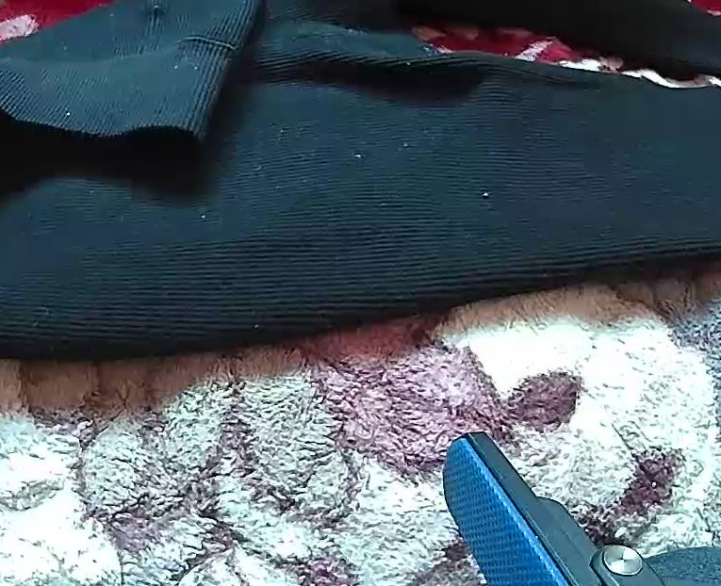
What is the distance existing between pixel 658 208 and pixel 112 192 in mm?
204

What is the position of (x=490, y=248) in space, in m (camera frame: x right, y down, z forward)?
(0.043, -0.014, 0.185)

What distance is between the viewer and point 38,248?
0.165 meters

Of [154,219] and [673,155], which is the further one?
[673,155]

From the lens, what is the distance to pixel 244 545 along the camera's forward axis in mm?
144

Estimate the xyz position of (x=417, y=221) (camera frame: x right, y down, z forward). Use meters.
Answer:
(0.019, -0.023, 0.187)

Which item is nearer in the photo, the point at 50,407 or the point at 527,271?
the point at 50,407

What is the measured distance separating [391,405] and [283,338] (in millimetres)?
37

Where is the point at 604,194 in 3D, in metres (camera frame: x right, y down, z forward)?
(0.095, -0.036, 0.206)

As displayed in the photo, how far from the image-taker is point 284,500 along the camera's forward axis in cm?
14.9

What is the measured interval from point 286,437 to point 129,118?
12.2 cm

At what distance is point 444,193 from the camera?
0.642ft

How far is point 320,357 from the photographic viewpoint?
0.554 feet

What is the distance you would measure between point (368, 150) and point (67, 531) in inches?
6.30

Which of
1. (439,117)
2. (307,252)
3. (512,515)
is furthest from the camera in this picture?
(439,117)

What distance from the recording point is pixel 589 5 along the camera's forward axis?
11.37 inches

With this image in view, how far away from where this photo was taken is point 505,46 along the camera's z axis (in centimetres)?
29.1

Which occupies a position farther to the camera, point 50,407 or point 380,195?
point 380,195

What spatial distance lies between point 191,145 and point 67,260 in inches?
2.52

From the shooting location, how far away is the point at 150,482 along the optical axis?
0.484ft

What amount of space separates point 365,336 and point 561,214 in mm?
84

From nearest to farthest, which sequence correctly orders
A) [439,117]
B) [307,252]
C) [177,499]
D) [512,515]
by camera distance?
1. [512,515]
2. [177,499]
3. [307,252]
4. [439,117]

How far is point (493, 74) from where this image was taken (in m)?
0.230
